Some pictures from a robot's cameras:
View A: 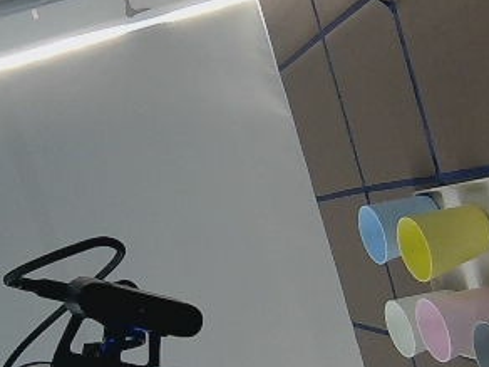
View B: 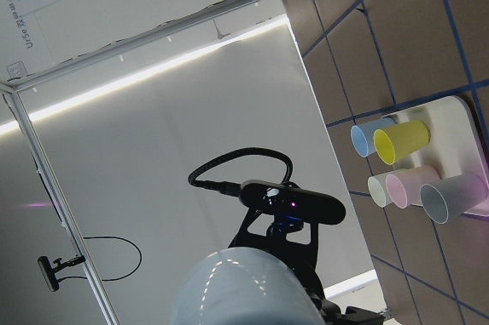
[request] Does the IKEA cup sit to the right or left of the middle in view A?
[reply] Right.
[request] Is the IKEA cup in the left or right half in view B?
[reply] Right.
